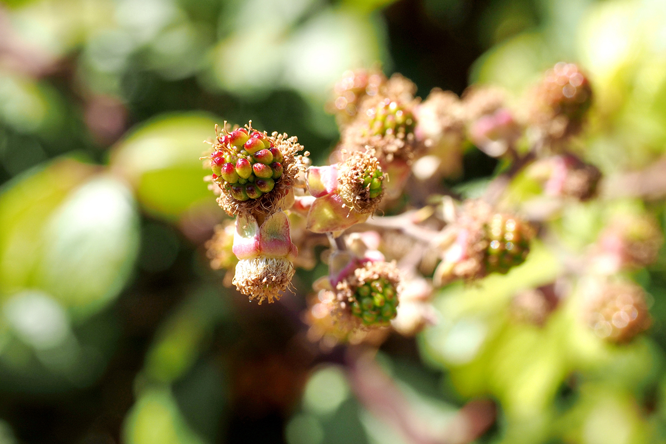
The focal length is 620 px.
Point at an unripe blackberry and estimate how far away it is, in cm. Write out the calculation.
Position in the image: (253, 166)
Opposite edges: (212, 178), (307, 154)
Apparent size = √((307 - 212)² + (178 - 154)²) = 98 px
Actual size ≈ 1.4 cm
Depth = focal length · actual size / apparent size = 620 · 1.4 / 98 = 8.9 cm
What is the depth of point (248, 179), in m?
0.088
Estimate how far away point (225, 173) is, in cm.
8.8
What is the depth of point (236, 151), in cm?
8.8
